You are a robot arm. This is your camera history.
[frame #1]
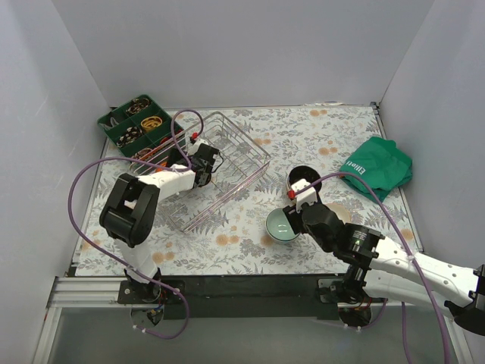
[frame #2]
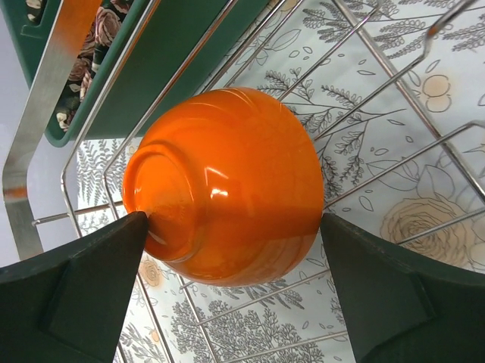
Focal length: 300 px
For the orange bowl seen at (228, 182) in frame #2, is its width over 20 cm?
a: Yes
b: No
b

